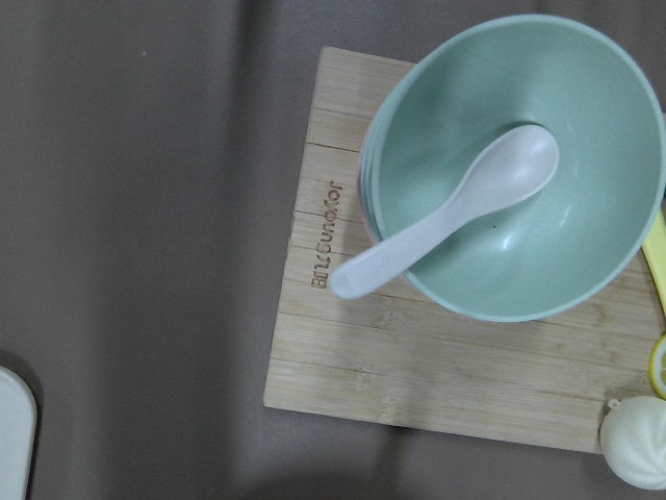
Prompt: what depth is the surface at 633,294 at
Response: The surface at 633,294 sits about 33.4 cm away.

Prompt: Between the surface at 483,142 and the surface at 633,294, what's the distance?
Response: My estimate is 17.2 cm.

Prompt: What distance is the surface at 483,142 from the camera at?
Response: It's 26.1 cm away.

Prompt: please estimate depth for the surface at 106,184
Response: 31.6 cm, roughly.

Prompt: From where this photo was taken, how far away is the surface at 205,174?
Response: Estimated at 31.9 cm.

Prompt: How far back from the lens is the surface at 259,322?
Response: Approximately 32.6 cm.

